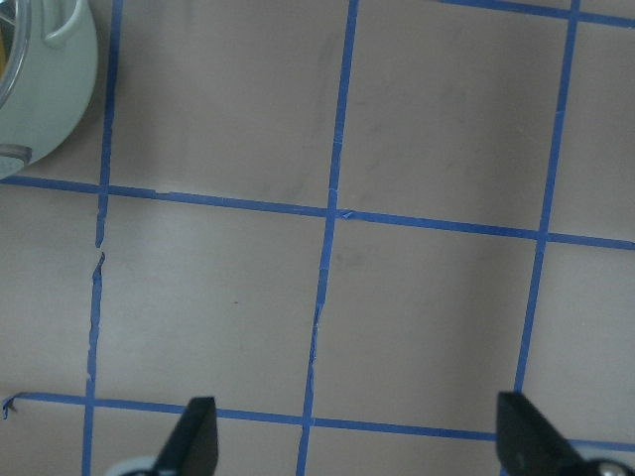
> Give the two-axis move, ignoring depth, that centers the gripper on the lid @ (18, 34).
Adjust 239 millimetres to the left and 192 millimetres up.
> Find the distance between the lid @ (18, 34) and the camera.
It's roughly 342 millimetres from the lens.
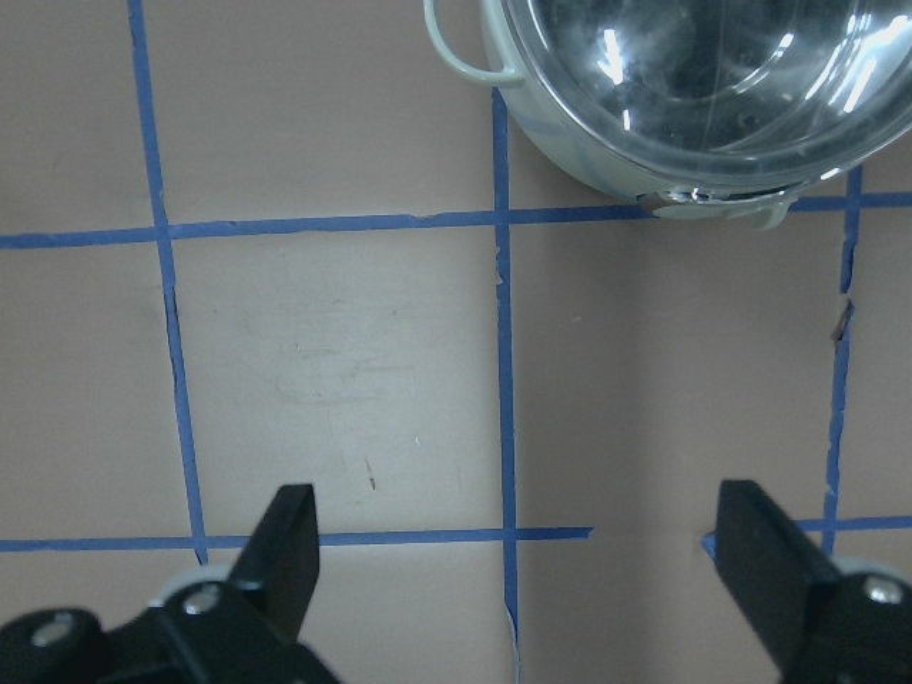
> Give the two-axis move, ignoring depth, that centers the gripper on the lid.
Adjust 131 millimetres to the right and 132 millimetres up.
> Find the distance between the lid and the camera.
It's roughly 392 millimetres from the lens.
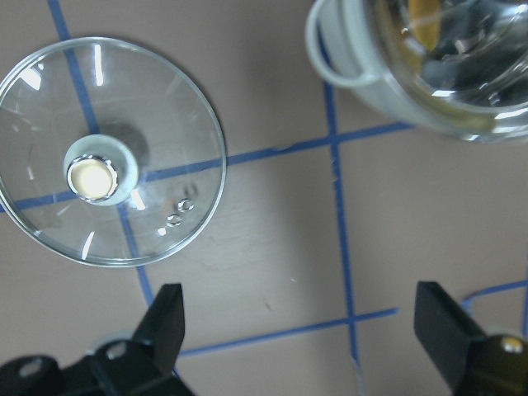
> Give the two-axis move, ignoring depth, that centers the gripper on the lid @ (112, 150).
Adjust 159 millimetres to the left and 40 millimetres up.
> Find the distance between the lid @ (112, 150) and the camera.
It's roughly 349 millimetres from the lens.
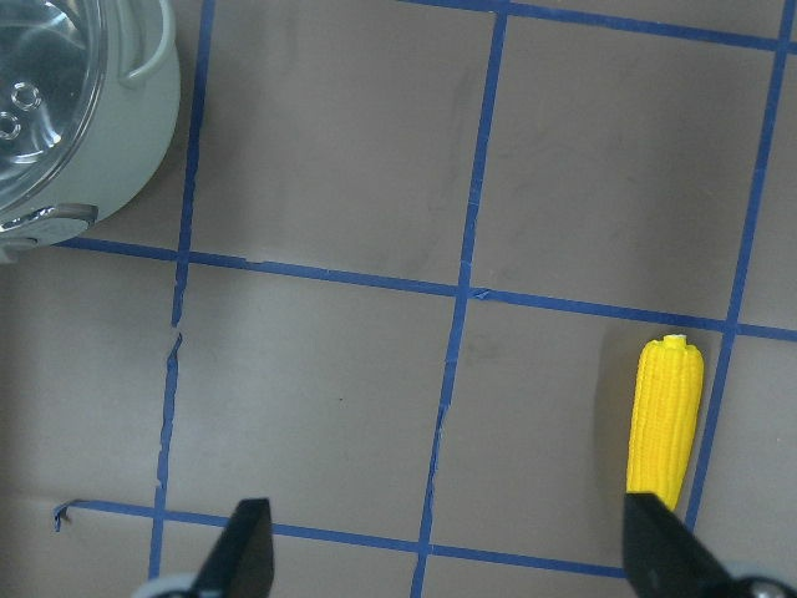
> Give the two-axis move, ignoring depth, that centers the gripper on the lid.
Adjust 261 millimetres to the left and 215 millimetres up.
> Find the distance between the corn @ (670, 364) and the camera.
It's roughly 462 millimetres from the lens.
